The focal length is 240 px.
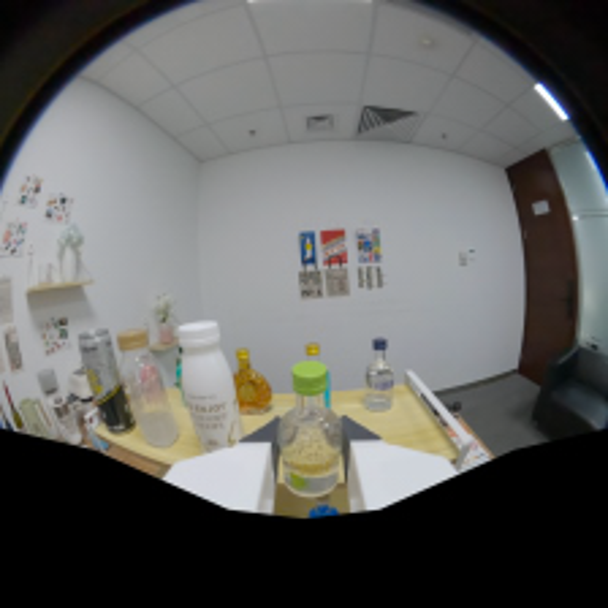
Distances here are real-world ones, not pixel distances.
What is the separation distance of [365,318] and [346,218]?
0.876 meters

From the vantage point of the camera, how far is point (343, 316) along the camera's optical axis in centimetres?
199.5

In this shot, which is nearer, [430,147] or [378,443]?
[378,443]

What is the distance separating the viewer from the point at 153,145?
45.27 inches

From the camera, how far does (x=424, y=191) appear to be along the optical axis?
1.820 m

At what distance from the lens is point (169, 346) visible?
1325mm

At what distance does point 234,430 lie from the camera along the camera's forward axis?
7.93 inches

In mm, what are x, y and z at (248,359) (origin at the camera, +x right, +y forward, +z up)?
(-74, 304, -72)

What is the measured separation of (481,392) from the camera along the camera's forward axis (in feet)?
6.094

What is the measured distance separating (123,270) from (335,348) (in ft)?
5.691

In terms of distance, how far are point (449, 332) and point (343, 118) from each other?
2.136 m

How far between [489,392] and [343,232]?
226.0 centimetres

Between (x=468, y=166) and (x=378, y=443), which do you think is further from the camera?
(x=468, y=166)

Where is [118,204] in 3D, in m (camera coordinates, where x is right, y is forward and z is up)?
(-1.089, 0.956, 0.591)

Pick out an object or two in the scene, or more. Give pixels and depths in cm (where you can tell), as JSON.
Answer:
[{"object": "dark can-like container", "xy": [104, 381]}, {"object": "wooden desk", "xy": [408, 408], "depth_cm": 28.1}, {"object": "large white bottle", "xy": [207, 386], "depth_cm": 18.6}, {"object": "wall shelf", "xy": [58, 286]}, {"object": "small amber bottle", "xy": [251, 384], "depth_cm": 30.1}, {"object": "dark brown door", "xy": [544, 259]}]

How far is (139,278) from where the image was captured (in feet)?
4.011

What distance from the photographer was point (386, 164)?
1.816 metres

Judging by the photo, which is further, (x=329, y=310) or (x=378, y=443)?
(x=329, y=310)
